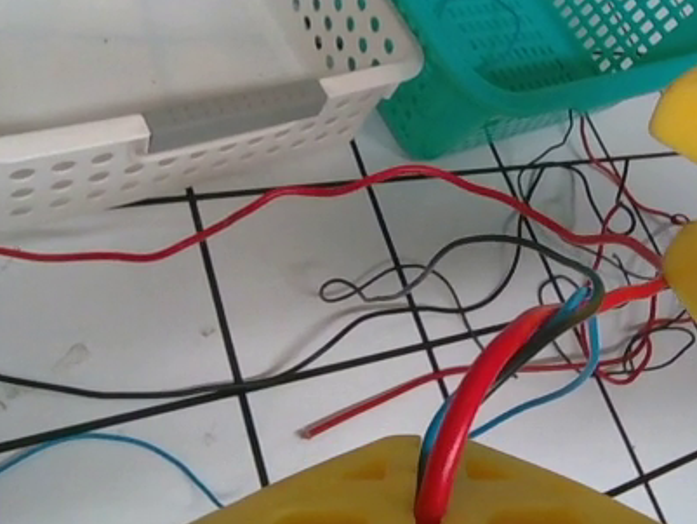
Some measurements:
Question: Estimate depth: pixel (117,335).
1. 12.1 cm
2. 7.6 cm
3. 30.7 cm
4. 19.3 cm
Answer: 3. 30.7 cm

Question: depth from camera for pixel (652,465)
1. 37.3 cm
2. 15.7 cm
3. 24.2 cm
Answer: 1. 37.3 cm

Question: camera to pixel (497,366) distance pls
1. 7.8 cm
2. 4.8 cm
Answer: 1. 7.8 cm

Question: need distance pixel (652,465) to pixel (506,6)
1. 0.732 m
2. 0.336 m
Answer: 2. 0.336 m

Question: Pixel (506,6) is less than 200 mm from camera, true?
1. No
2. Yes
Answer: 1. No

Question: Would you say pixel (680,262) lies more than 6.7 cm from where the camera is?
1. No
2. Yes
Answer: 2. Yes

